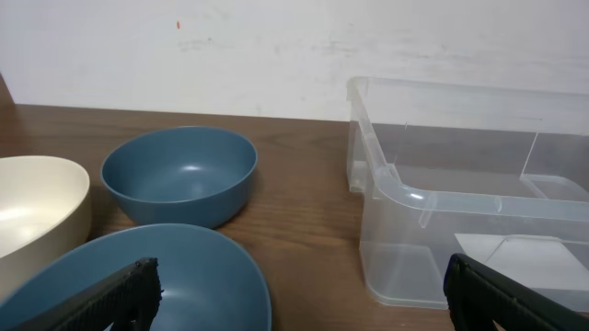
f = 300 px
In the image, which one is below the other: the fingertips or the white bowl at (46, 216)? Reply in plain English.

The fingertips appear below the white bowl at (46, 216) in the image.

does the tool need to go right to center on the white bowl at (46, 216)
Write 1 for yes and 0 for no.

0

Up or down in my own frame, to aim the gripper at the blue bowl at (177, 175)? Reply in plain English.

To aim directly at the blue bowl at (177, 175), the end effector must shift, in its own frame, down.

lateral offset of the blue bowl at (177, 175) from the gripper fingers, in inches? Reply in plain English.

Roughly 6.3 in to the left.

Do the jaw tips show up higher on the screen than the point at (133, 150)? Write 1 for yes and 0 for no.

0.

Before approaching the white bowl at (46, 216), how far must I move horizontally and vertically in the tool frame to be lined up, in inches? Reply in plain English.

It's 11.1 in to the left and 4.9 in down.

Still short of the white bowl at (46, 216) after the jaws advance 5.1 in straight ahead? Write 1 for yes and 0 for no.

1

